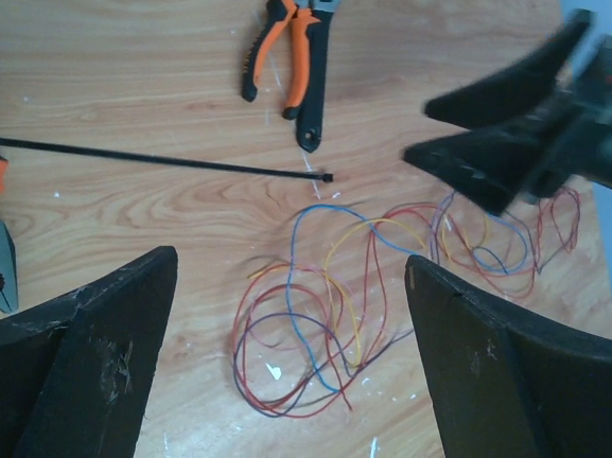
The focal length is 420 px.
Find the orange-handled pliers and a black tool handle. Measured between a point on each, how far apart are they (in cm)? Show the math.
Orange-handled pliers: at (290, 7), depth ≈ 33.8 cm
Black tool handle: at (309, 121), depth ≈ 35.8 cm
Gap across the image ≈ 9.1 cm
Depth gap = 35.8 − 33.8 = 2.0 cm
Total distance = √(gap across the image² + depth gap²) = √(9.1² + 2.0²) = 9.3 cm
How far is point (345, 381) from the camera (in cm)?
36.9
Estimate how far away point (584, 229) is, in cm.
63.9
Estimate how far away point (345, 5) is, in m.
0.401
